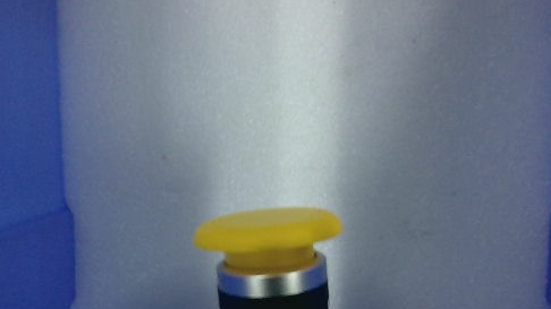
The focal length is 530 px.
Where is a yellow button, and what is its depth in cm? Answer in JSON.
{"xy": [271, 239], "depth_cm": 13.1}
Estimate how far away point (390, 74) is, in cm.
18.6
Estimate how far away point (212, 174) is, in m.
0.187
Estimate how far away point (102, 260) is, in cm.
18.8
